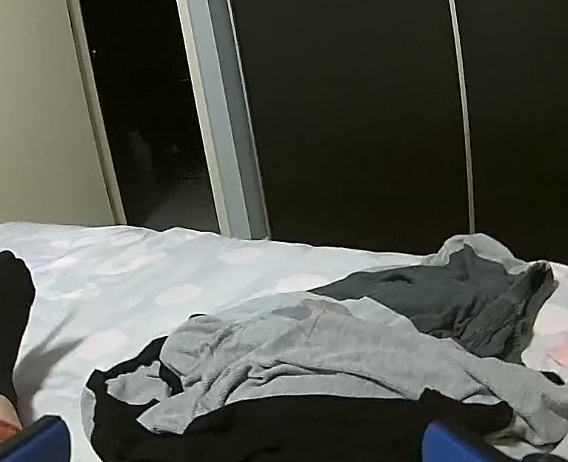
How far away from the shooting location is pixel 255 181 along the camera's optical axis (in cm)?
220.1

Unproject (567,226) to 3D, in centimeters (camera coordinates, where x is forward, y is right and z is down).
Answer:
(165.5, 94.1, -3.4)

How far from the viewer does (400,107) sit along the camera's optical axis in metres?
1.801

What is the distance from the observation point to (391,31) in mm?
1720

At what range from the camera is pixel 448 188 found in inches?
71.53

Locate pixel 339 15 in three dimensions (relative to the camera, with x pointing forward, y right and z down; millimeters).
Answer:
(1778, 195, -737)

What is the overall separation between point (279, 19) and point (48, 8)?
4.100 feet

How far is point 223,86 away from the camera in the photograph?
2.065 m

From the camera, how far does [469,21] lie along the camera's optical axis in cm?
159.8

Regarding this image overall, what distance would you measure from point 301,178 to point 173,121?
0.710 metres

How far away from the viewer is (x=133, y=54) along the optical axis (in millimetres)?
2354

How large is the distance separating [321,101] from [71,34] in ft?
4.553

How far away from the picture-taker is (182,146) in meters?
2.420

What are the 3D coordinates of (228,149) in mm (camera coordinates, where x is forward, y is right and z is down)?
(2162, -217, -323)

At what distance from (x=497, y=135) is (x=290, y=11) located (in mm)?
822

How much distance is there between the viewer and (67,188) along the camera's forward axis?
2.560 meters
